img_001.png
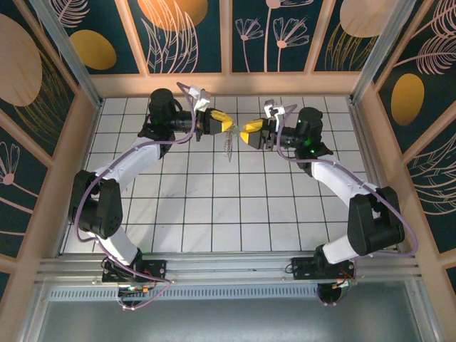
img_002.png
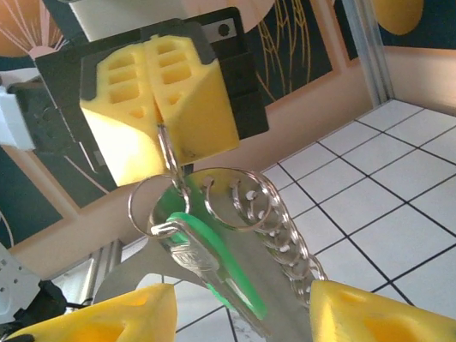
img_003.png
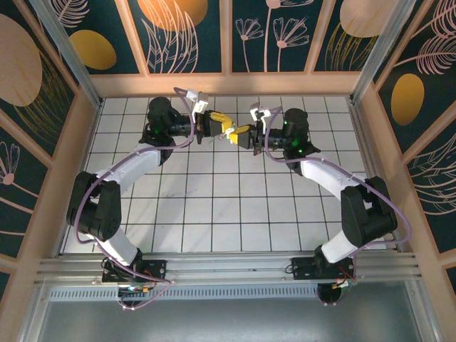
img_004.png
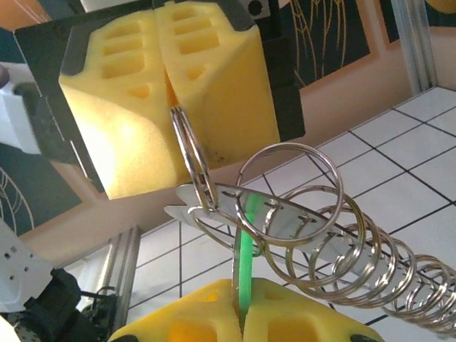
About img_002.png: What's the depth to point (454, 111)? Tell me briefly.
About 627 millimeters.

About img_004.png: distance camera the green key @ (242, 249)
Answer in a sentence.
I'd say 79 millimeters.

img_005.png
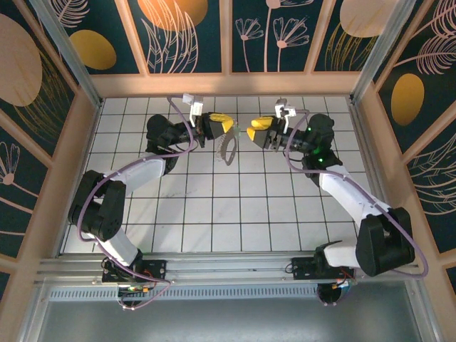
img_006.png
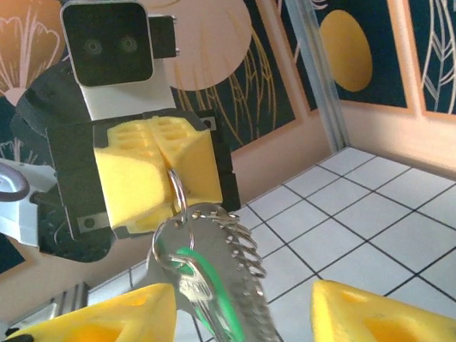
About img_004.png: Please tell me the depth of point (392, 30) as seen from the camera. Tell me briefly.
691 millimeters.

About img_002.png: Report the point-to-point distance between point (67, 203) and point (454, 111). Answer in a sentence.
I get 819 millimeters.

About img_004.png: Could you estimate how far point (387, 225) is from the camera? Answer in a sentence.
That's 451 millimeters.

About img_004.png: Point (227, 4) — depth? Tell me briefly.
Looks like 102 millimeters.

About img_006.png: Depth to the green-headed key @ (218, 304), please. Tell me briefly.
125 millimeters.

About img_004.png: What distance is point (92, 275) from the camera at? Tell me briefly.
697 millimeters.

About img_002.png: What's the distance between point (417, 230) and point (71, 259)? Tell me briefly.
Just about 735 millimeters.

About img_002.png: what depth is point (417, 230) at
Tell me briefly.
Somewhere near 437 millimeters.

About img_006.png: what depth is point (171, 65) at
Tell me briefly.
728 millimeters, roughly.

